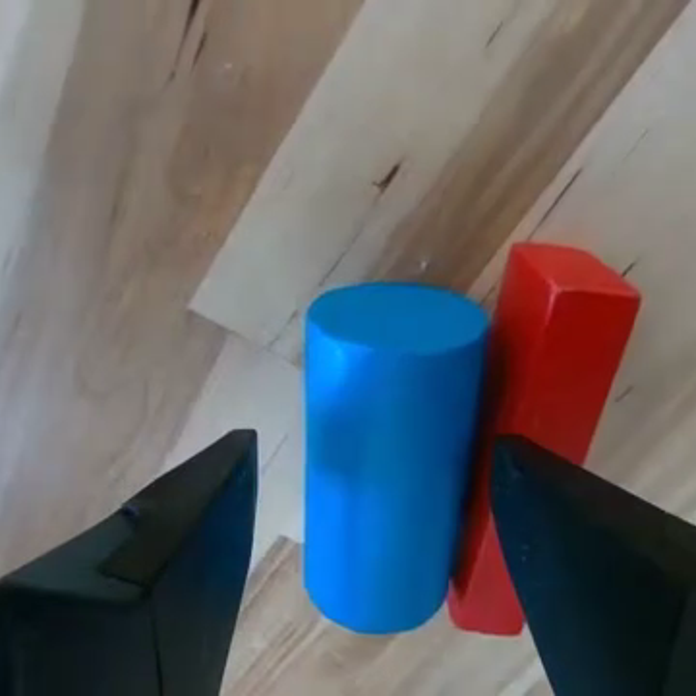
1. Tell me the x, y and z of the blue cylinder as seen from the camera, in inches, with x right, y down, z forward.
(0.4, -0.1, 3.9)
